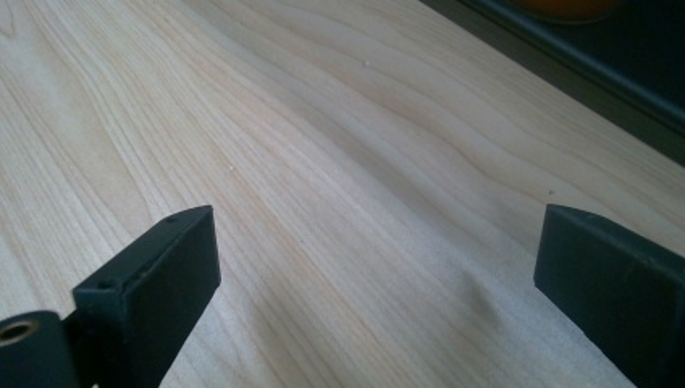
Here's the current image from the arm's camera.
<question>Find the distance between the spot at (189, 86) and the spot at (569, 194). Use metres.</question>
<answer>Close to 0.168 metres.</answer>
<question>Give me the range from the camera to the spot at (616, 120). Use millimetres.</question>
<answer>147 millimetres or so.</answer>
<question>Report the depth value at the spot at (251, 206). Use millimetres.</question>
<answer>Depth: 136 millimetres.</answer>
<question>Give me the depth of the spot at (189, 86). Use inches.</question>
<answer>Estimated at 6.4 inches.</answer>
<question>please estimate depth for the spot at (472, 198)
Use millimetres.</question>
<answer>Approximately 134 millimetres.</answer>
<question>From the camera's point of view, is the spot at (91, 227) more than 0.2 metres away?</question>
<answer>No.</answer>
